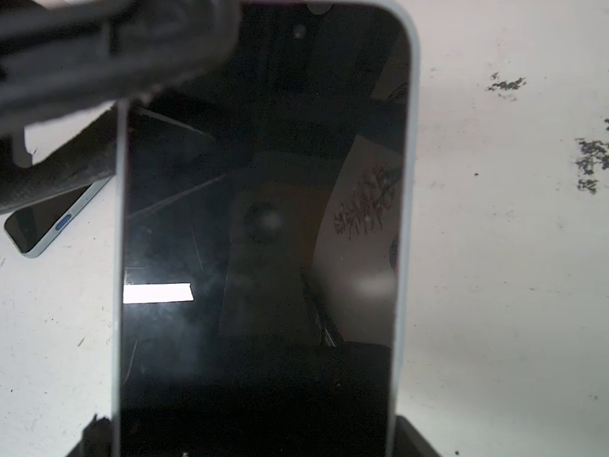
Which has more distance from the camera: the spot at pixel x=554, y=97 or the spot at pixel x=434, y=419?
the spot at pixel x=554, y=97

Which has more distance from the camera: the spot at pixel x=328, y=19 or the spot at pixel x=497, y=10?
the spot at pixel x=497, y=10

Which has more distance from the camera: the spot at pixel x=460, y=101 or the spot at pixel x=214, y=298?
the spot at pixel x=460, y=101

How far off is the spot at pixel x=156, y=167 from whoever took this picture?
around 7.6 cm

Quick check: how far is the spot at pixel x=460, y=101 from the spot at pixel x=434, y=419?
around 25.2 cm

